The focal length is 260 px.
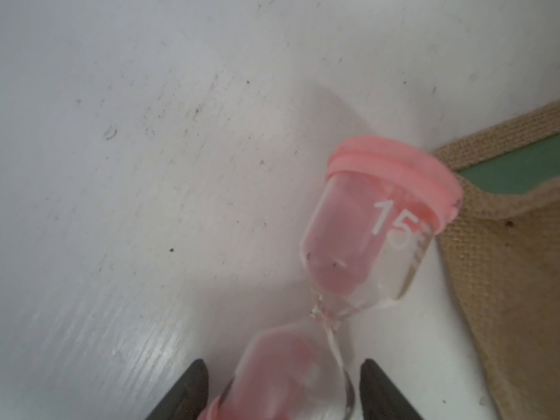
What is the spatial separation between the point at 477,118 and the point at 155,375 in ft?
0.543

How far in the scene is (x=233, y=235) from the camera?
0.324ft

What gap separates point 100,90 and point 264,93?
6.2cm

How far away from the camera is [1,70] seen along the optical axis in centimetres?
8.8

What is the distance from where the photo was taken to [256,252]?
100mm

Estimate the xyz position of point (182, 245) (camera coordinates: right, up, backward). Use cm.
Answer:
(-3.7, -1.3, -9.5)

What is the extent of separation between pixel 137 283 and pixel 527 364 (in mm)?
141

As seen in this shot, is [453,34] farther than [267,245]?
Yes

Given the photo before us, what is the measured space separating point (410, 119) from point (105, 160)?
4.89 inches

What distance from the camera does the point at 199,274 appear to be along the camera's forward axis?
0.095 metres

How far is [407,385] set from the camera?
10.7 centimetres

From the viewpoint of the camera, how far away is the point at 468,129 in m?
0.118

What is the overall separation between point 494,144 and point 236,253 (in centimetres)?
11.6

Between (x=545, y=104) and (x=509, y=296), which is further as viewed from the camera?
(x=545, y=104)

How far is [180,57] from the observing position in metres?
0.100

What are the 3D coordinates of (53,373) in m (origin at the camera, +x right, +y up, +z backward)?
(-0.080, -0.054, -0.084)

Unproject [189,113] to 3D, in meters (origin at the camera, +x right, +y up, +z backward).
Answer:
(-0.036, 0.035, -0.099)

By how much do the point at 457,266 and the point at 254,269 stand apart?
0.266 ft

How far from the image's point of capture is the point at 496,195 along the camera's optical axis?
0.098 metres

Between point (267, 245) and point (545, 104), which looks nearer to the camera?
point (267, 245)

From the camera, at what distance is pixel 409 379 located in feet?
0.352
